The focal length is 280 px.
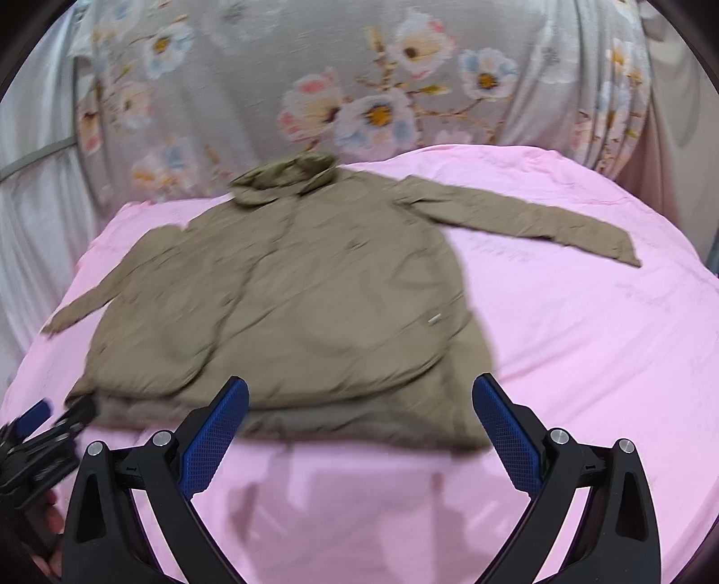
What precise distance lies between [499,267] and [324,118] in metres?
0.591

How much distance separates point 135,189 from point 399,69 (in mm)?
889

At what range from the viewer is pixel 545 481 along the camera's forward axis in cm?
4.7

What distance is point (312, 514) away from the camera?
109 mm

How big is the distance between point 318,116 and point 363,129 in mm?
123

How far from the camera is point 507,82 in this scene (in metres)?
0.485

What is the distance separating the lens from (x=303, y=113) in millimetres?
578

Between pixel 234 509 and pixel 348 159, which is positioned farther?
pixel 348 159

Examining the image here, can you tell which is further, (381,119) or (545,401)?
(381,119)

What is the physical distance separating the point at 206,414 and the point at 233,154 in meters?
0.774

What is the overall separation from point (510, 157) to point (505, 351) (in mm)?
659

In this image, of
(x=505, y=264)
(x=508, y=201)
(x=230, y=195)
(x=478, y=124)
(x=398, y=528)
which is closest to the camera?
(x=398, y=528)

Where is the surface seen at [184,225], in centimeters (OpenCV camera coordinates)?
(-42.8, -18.3, 55.6)

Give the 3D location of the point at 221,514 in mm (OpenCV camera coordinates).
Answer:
(-78, 119, 106)

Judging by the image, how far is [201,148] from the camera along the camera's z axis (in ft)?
1.968

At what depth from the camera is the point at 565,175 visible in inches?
20.43

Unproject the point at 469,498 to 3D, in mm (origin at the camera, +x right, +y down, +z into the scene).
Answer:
(55, 101, 108)

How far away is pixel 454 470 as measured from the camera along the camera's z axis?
0.404 feet

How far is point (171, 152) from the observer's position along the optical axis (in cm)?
58.7

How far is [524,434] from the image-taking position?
0.068 metres

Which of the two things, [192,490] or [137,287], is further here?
[137,287]

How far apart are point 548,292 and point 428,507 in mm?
213

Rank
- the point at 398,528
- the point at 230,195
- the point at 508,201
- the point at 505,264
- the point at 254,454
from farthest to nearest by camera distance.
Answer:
1. the point at 230,195
2. the point at 508,201
3. the point at 505,264
4. the point at 254,454
5. the point at 398,528
